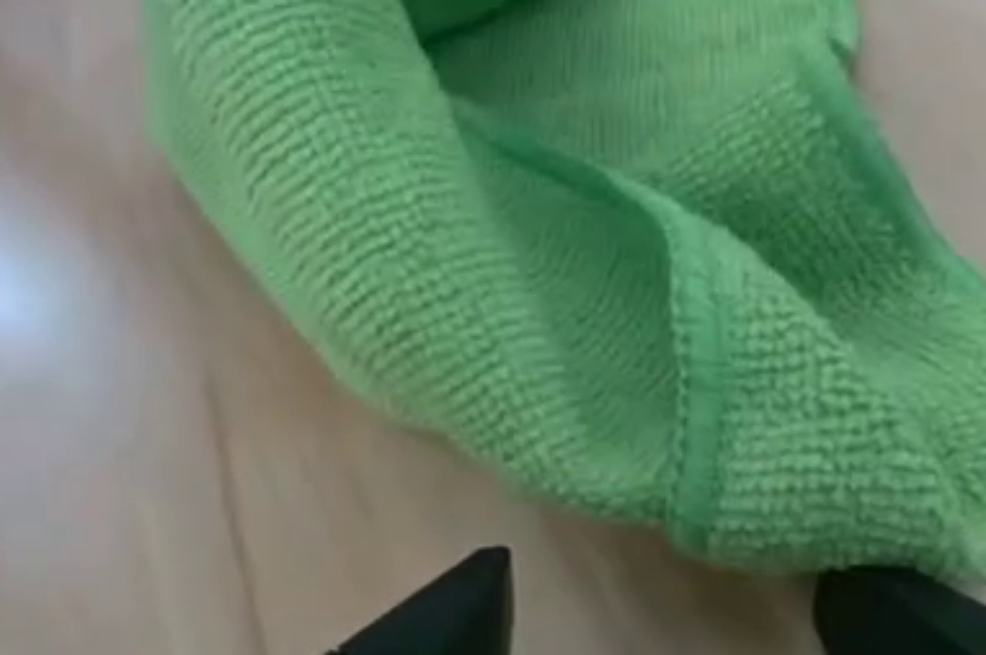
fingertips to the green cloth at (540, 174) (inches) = 0.7 left, then 1.9 up, then 1.6 forward
